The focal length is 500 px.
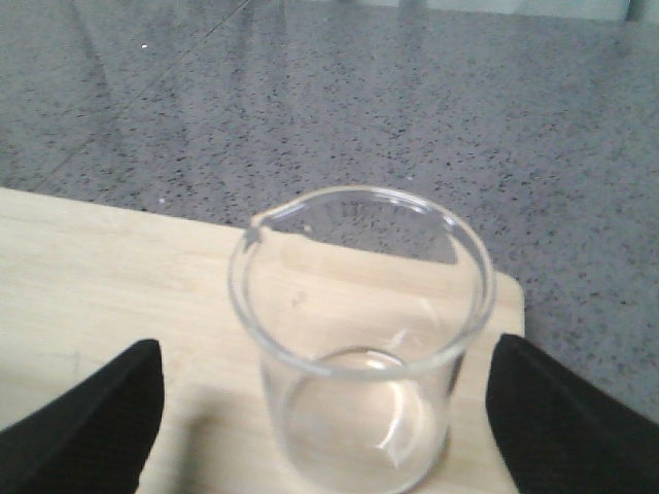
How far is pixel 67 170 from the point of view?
252 millimetres

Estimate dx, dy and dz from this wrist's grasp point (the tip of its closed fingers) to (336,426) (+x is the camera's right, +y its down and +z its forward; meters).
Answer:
(0.000, 0.015, 0.006)

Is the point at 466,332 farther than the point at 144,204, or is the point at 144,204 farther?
the point at 144,204

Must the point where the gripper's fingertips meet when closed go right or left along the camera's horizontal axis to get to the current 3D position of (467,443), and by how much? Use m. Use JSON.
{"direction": "right", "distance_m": 0.033}

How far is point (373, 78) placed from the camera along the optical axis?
1.089 feet

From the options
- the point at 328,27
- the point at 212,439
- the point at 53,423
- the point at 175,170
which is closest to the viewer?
the point at 53,423

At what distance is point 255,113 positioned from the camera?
0.296 m

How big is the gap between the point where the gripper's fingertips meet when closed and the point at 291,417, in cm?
2.1

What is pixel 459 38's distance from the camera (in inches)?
15.09

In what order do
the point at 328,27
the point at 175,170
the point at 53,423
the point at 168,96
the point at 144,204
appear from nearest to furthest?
the point at 53,423 < the point at 144,204 < the point at 175,170 < the point at 168,96 < the point at 328,27

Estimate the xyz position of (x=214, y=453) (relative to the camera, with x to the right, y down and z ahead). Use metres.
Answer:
(-0.029, 0.054, 0.125)

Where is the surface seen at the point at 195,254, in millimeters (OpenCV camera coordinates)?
(-49, 7, 178)

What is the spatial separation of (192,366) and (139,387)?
0.045 metres

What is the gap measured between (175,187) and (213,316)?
10.2 cm

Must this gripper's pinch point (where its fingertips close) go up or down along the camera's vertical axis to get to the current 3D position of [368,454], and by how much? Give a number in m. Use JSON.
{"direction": "down", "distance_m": 0.020}

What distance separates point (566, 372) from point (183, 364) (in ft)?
0.327

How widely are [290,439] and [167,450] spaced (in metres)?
0.031

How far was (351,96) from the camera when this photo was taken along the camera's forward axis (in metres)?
0.313

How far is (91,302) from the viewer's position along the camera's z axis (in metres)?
0.162

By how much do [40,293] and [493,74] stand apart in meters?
0.291

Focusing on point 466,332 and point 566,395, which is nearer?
point 566,395

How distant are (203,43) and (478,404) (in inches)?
13.27

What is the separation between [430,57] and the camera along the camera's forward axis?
14.09 inches

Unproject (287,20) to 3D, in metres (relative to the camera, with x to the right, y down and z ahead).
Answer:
(-0.038, -0.178, 0.417)

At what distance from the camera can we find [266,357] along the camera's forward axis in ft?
0.463

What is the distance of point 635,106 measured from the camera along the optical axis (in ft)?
0.977

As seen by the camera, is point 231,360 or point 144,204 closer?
point 231,360
